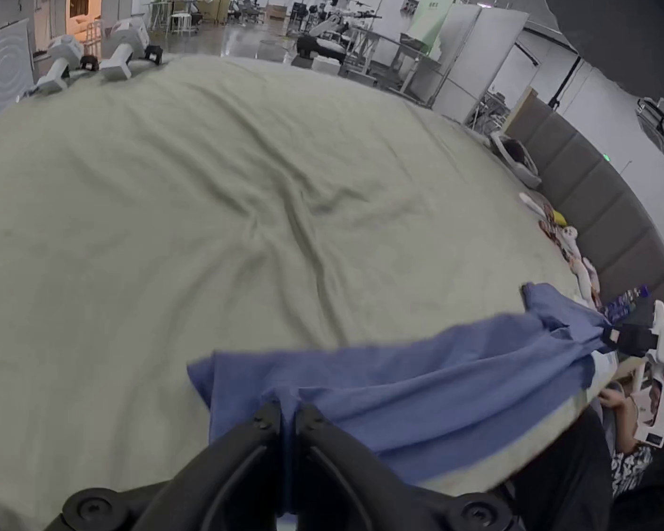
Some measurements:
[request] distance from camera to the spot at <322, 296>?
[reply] Approx. 0.224 m
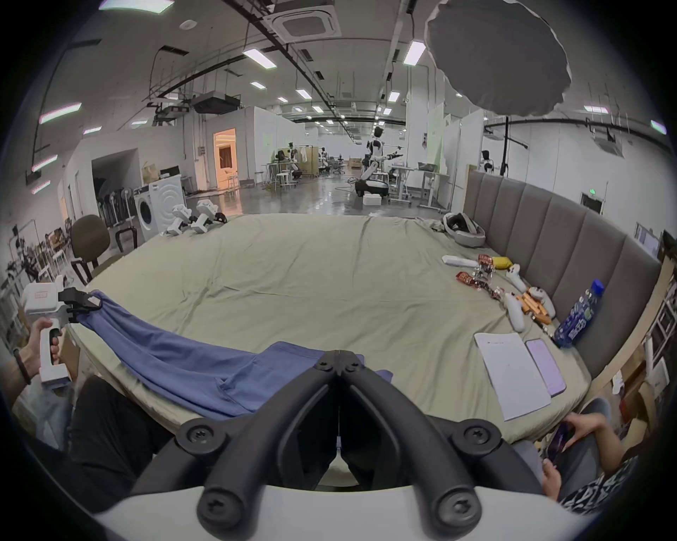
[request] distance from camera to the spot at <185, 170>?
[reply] Approx. 5.317 m
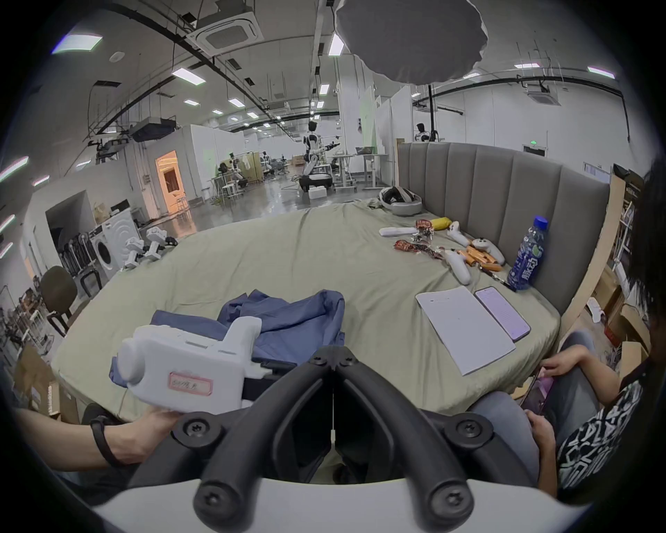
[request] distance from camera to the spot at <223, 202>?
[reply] Approx. 4.821 m
